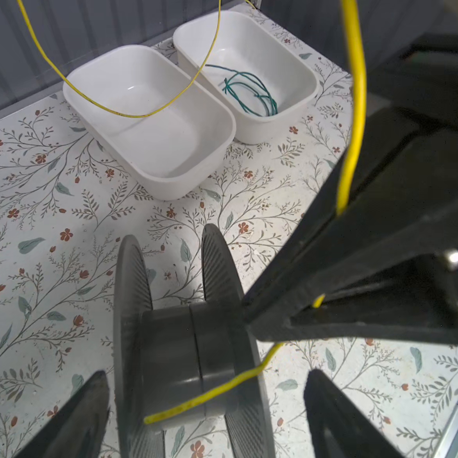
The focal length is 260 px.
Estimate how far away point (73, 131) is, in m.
0.427
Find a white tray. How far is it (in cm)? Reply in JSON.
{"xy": [168, 147], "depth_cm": 42.5}
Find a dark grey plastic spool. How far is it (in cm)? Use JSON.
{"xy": [184, 349], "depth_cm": 16.1}
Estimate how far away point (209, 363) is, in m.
0.159
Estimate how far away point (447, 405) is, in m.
0.306
